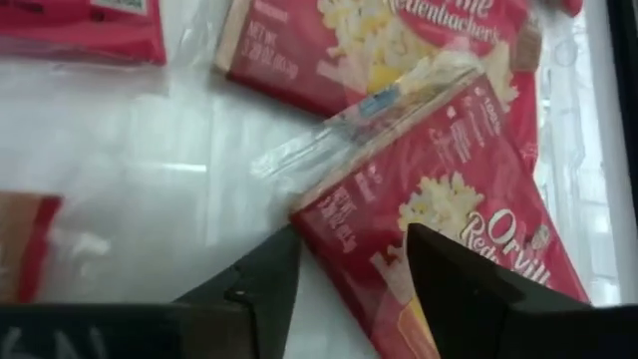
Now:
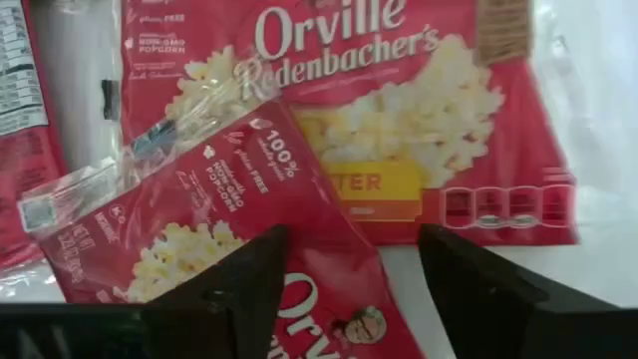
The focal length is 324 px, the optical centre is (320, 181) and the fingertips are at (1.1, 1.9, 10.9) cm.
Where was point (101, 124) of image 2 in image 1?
out of view
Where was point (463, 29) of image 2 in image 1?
[510, 41]
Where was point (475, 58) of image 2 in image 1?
[509, 63]
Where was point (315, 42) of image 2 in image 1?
out of view
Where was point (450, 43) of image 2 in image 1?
[502, 46]
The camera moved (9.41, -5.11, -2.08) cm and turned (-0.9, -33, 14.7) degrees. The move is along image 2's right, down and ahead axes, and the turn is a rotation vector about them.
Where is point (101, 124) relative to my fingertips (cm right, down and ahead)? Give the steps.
In image 1: out of view, so can't triangulate
Depth by eye ≈ 13.5 cm
Right of the camera ≈ -9.3 cm
Down from the camera ≈ -2.4 cm
Offset = (right, down, depth) - fingertips = (-9.3, -2.4, 13.5) - (1.1, 1.9, 10.9) = (-10.4, -4.3, 2.6) cm
If I closed now, would that point be between the fingertips? no
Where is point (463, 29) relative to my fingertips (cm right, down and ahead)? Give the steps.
In image 1: (510, 41)
Lens distortion: small
With the camera's turn undone = (510, 41) rotated by (0.9, 33, -14.7) degrees = (856, -200)
Shift in x = 856 - 463 = 393 px
Pixels from centre = 856 - 320 = 536 px
Depth = (focal length × move right - pixels from centre × move ahead) / shift = (324 × 9.41 - 536 × (-2.08)) / 393 = (3048.84 - (-1114.88)) / 393 = 4163.72 / 393 = 10.6 cm
Right of the camera = (x - centre x) × depth / focal length = (463 - 320) × 10.6 / 324 = 4.7 cm
Down from the camera = (y - centre y) × depth / focal length = (29 - 181) × 10.6 / 324 = -5.0 cm
Offset = (right, down, depth) - fingertips = (4.7, -5.0, 10.6) - (1.1, 1.9, 10.9) = (3.6, -6.9, -0.3) cm
If I closed now, would that point be between the fingertips? no
